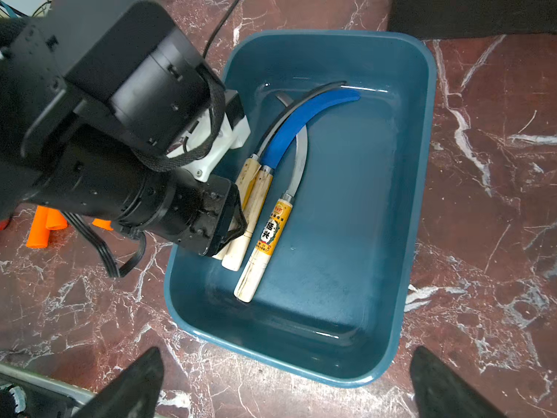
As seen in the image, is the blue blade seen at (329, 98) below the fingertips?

Nope

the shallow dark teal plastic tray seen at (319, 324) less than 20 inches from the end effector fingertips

Yep

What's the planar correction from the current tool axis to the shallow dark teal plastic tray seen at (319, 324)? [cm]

4 centimetres right, 16 centimetres down

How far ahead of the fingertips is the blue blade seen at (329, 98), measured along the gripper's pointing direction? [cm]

32 centimetres

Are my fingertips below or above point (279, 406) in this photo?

Above

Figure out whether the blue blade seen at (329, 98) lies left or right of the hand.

Right

